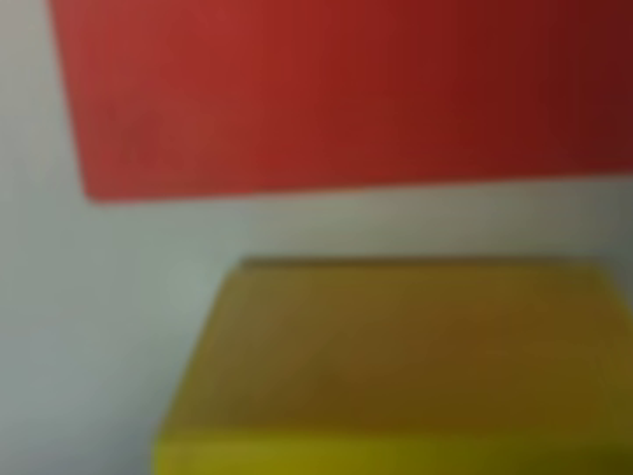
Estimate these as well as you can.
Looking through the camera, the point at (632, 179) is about 11 centimetres away.
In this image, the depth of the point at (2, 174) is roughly 12 centimetres.
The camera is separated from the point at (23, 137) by 12 centimetres.
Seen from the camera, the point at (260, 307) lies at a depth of 11 centimetres.
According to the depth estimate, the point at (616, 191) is 12 centimetres from the camera.
